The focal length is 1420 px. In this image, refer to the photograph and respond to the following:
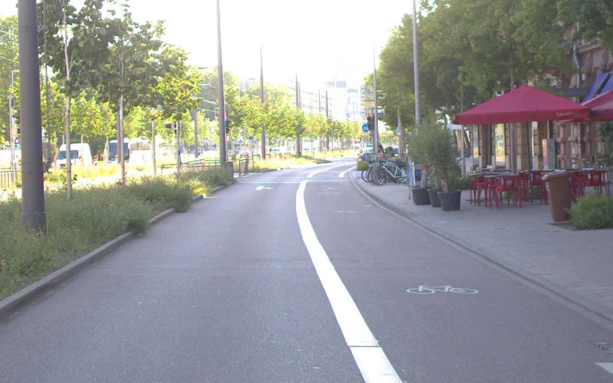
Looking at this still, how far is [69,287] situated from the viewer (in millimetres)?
16001

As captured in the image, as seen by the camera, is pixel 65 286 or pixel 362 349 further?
pixel 65 286

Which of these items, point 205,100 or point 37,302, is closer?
point 37,302

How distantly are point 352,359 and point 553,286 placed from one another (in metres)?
6.08

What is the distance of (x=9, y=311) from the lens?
1281 centimetres

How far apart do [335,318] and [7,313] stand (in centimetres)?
314

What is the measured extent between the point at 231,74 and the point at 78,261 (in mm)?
51411

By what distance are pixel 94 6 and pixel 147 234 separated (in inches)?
181

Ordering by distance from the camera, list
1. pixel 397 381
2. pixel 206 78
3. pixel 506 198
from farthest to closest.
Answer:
pixel 206 78 → pixel 506 198 → pixel 397 381

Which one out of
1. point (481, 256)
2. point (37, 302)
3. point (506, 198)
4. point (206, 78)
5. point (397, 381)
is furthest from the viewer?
point (206, 78)

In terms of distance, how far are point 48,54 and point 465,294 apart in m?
8.61

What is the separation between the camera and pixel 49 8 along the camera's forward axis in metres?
26.2

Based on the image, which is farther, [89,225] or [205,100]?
[205,100]

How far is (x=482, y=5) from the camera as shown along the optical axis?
36.9m

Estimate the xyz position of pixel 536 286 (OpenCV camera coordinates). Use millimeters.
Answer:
(2751, 1129, 17042)

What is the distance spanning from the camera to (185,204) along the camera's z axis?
35.2 m

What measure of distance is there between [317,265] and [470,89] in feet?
84.9

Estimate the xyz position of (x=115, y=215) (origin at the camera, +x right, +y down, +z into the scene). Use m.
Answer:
(-3.09, 0.39, 22.92)

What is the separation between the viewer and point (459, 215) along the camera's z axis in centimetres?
3216

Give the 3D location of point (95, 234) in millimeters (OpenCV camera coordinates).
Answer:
(-3392, 686, 22849)

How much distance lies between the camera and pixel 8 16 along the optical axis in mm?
15809

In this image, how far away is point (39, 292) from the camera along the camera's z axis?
14.9m

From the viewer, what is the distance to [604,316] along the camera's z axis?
1393 centimetres
